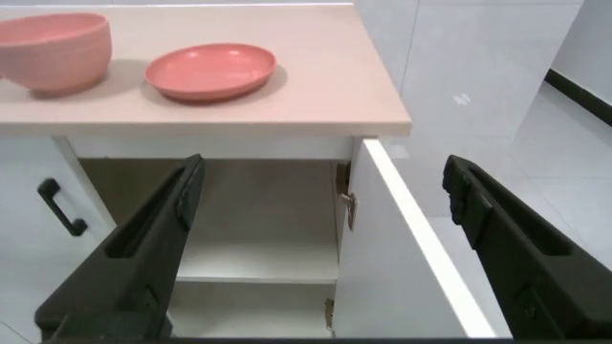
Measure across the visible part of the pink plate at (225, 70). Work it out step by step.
Real size ~ 16.2 cm
Opposite edges: (146, 79), (275, 65)
Size in the image = sqrt((275 - 146)**2 + (79 - 65)**2) = 130 px
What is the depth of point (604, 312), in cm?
6.3
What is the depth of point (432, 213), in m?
1.268
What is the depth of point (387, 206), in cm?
28.2
